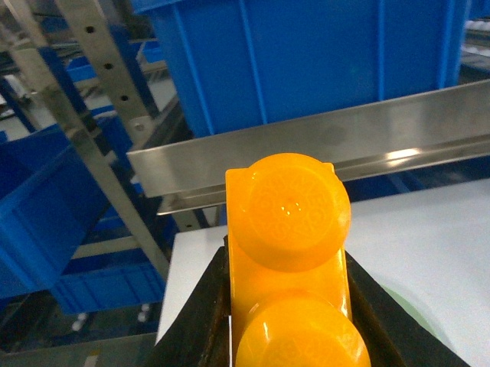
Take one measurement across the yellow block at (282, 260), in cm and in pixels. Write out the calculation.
True span ≈ 2.9 cm
Edges: (229, 262), (345, 259)
Span in pixels = √((345 - 229)² + (262 - 259)²) = 116 px
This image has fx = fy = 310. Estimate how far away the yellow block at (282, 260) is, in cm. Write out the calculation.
Distance = focal length × true span / span in pixels = 310 × 2.9 / 116 = 7.8 cm
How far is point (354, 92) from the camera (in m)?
0.354
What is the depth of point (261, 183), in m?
0.072
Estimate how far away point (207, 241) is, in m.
0.495
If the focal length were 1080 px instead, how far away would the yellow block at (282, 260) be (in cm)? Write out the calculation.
Distance = focal length × true span / span in pixels = 1080 × 2.9 / 116 = 27.0 cm
